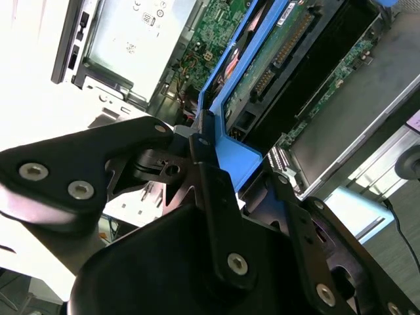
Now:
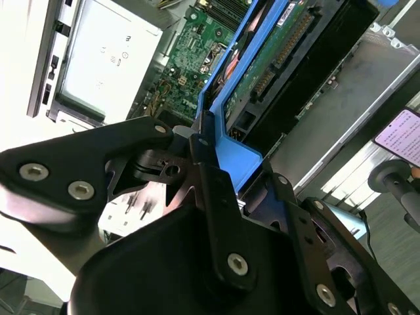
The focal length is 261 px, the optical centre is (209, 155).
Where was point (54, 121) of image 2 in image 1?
[80, 87]
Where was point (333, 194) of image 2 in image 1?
[357, 181]
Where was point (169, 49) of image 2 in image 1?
[195, 22]
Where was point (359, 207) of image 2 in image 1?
[384, 195]
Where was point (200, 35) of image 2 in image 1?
[229, 6]
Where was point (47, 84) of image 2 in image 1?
[75, 46]
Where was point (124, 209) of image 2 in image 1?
[140, 196]
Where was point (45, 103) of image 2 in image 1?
[71, 67]
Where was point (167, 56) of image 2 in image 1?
[192, 29]
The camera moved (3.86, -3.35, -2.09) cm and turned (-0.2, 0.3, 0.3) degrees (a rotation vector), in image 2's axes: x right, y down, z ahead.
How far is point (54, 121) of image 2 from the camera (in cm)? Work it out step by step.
Same point in image 1: (80, 87)
Lens distortion: small
With the camera's turn undone = (80, 87) rotated by (0.2, -0.3, -0.3) degrees = (78, 87)
Parallax in y = 87 - 121 = -34 px
Pixels from centre = 87 - 155 = -68 px
Depth = (focal length · move down - pixels from centre · move ahead) / parallax = (261 · (-3.35) - (-68) · (-2.09)) / (-34) = (-874.35 - 142.12) / (-34) = -1016.47 / (-34) = 29.9 cm
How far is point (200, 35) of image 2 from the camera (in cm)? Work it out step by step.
Same point in image 1: (229, 6)
Lens distortion: small
With the camera's turn undone = (229, 6) rotated by (0.2, -0.3, -0.3) degrees = (227, 5)
Parallax in y = 5 - 35 = -30 px
Pixels from centre = 5 - 155 = -150 px
Depth = (focal length · move down - pixels from centre · move ahead) / parallax = (261 · (-3.35) - (-150) · (-2.09)) / (-30) = (-874.35 - 313.5) / (-30) = -1187.85 / (-30) = 39.6 cm
